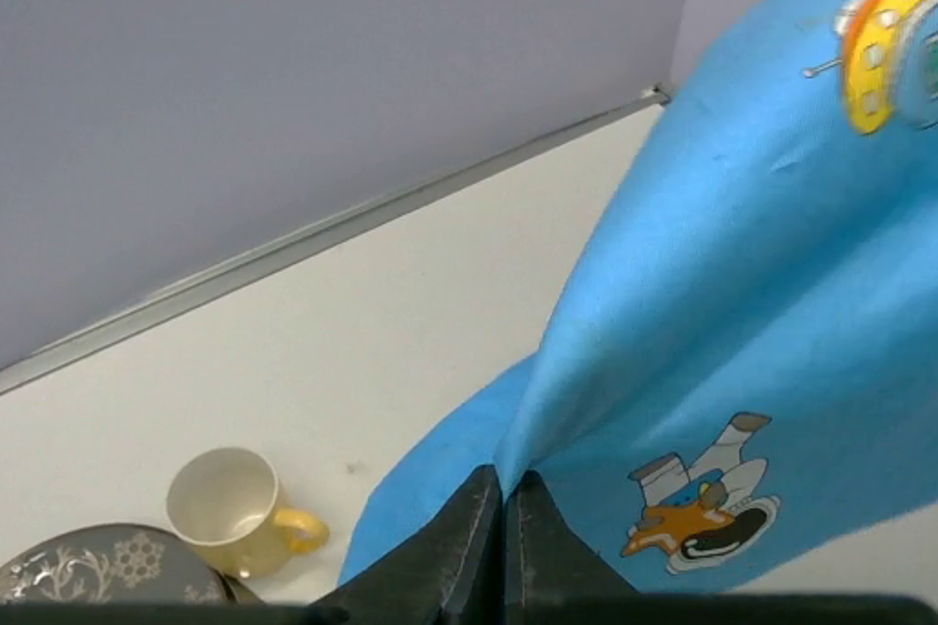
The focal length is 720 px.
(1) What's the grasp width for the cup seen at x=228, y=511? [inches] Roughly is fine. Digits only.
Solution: 3
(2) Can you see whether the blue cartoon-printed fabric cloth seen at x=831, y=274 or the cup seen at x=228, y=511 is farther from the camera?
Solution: cup
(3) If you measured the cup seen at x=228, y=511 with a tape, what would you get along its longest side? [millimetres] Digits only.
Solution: 106
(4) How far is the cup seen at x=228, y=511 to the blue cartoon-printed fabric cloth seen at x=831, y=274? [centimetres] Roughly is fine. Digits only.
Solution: 50
